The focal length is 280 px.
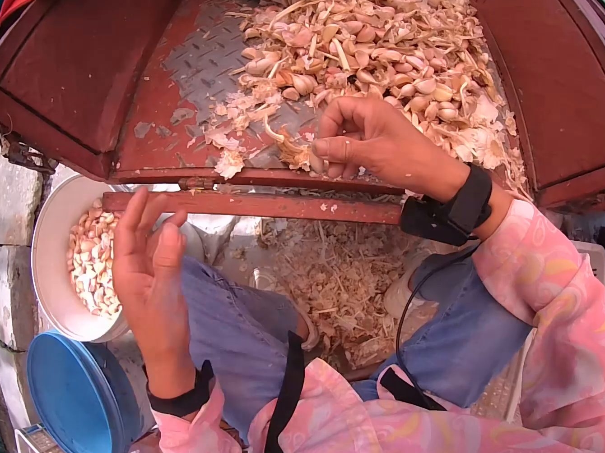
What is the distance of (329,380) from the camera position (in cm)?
37.0

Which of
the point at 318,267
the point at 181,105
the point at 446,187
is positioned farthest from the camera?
the point at 318,267

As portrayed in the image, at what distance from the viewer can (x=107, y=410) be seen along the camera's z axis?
323 mm

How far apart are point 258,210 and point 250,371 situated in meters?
0.21

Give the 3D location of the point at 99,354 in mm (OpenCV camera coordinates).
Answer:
(-395, 245, 392)

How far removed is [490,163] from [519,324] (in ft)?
0.69

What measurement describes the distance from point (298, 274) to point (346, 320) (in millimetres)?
166

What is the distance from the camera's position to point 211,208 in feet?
0.99

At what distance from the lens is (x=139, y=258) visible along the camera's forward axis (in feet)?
0.63

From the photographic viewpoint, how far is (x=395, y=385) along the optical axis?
311mm

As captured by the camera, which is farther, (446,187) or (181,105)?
(181,105)

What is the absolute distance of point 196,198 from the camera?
0.30 meters

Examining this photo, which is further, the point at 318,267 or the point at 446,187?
the point at 318,267

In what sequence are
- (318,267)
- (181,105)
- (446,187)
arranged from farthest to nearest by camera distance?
(318,267)
(181,105)
(446,187)

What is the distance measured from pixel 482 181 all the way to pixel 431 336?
243 millimetres

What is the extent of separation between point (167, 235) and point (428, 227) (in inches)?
8.67

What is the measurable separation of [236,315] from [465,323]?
303 mm

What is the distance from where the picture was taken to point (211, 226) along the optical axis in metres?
0.76

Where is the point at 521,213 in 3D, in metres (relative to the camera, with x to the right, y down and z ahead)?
(0.182, -0.013, 0.179)

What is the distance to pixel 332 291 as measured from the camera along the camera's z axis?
2.116 ft

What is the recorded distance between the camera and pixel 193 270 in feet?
1.16

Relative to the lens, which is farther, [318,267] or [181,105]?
[318,267]

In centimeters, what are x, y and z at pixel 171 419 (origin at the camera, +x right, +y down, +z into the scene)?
(-11.3, 16.7, 17.9)
